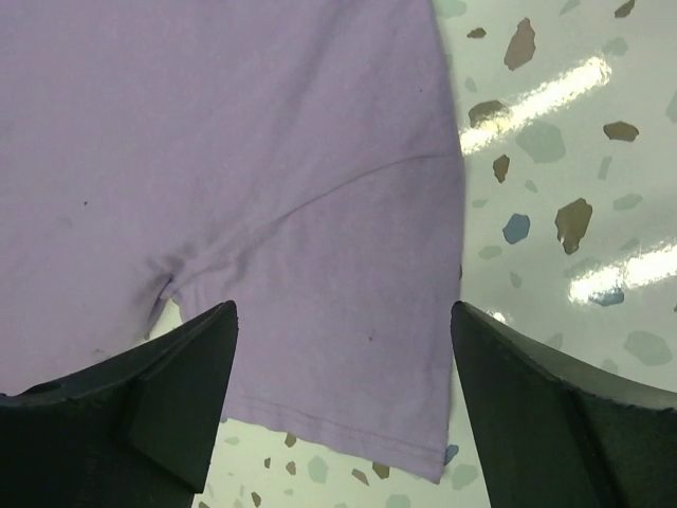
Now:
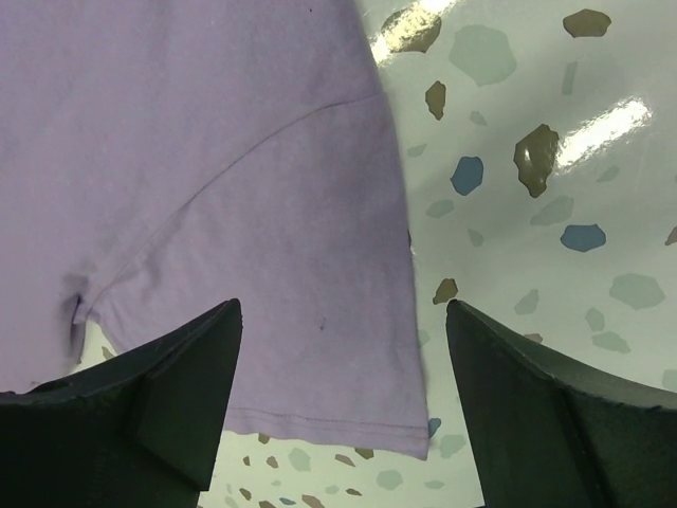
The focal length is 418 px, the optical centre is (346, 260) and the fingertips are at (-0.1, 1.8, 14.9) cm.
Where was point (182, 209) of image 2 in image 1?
[281, 219]
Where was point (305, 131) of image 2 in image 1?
[397, 173]
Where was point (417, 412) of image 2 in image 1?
[438, 434]
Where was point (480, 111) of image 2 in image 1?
[534, 181]
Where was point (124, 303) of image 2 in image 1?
[206, 290]
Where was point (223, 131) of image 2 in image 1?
[332, 163]
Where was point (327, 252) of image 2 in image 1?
[390, 273]
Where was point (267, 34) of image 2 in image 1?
[385, 101]
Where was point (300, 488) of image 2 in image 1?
[310, 501]
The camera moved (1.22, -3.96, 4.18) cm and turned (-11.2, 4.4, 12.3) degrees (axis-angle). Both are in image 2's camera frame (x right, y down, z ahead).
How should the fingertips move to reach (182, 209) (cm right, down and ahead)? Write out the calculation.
In image 1: (281, 219)
Lens distortion: small
Without the rotation = (281, 219) rotated by (11.2, -4.4, -12.3) degrees = (228, 152)
Parallax in y = 152 - 209 = -57 px
Pixels from centre = 152 - 260 = -108 px
Depth = (focal length * move down - pixels from centre * move ahead) / parallax = (418 * (-3.96) - (-108) * 4.18) / (-57) = (-1655.28 - (-451.44)) / (-57) = -1203.84 / (-57) = 21.1 cm
Right of the camera = (x - centre x) * depth / focal length = (182 - 346) * 21.1 / 418 = -8.3 cm
Down from the camera = (y - centre y) * depth / focal length = (209 - 260) * 21.1 / 418 = -2.6 cm
Offset = (right, down, depth) - fingertips = (-8.3, -2.6, 21.1) - (-0.1, 1.8, 14.9) = (-8.2, -4.4, 6.2) cm
Between the fingers? no
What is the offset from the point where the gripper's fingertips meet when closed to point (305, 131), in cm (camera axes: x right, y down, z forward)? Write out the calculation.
In image 1: (397, 173)
Lens distortion: small
Without the rotation = (397, 173) rotated by (11.2, -4.4, -12.3) degrees = (337, 78)
Parallax in y = 78 - 131 = -53 px
Pixels from centre = 78 - 260 = -182 px
Depth = (focal length * move down - pixels from centre * move ahead) / parallax = (418 * (-3.96) - (-182) * 4.18) / (-53) = (-1655.28 - (-760.76)) / (-53) = -894.52 / (-53) = 16.9 cm
Right of the camera = (x - centre x) * depth / focal length = (305 - 346) * 16.9 / 418 = -1.7 cm
Down from the camera = (y - centre y) * depth / focal length = (131 - 260) * 16.9 / 418 = -5.2 cm
Offset = (right, down, depth) - fingertips = (-1.7, -5.2, 16.9) - (-0.1, 1.8, 14.9) = (-1.6, -7.0, 2.0) cm
Between the fingers? no
